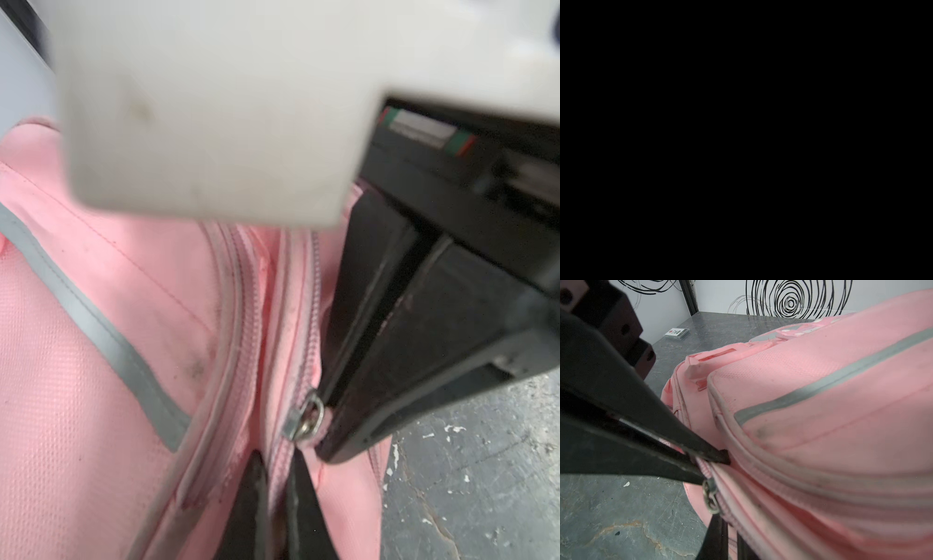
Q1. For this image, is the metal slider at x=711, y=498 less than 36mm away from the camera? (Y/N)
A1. N

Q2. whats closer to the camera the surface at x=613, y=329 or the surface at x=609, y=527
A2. The surface at x=613, y=329

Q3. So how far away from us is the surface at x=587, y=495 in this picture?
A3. 238mm

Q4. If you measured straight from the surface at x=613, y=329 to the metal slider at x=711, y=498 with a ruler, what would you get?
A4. 94mm

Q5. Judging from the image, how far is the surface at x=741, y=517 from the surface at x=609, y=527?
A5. 264mm

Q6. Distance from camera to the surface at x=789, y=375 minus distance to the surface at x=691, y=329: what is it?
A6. -435mm

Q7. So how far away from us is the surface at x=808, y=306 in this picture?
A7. 488mm

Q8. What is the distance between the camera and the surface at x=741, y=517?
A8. 66mm

